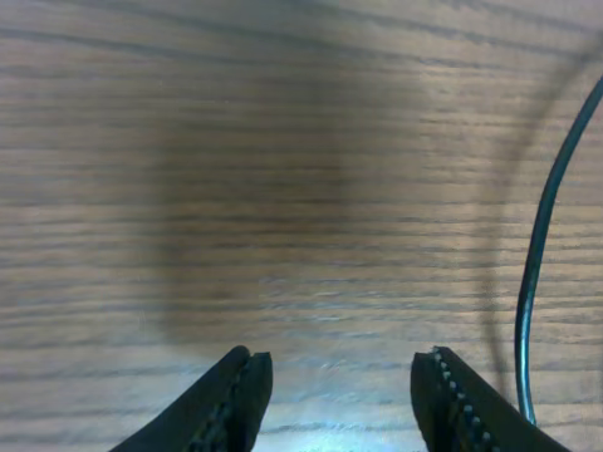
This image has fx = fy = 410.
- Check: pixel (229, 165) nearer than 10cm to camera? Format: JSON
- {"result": false}
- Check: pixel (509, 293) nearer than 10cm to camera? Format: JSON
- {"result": false}
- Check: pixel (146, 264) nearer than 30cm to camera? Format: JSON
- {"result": true}
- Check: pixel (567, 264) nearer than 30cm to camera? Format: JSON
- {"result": true}
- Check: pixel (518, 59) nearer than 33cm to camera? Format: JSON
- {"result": true}
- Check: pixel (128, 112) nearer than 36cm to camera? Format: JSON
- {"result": true}
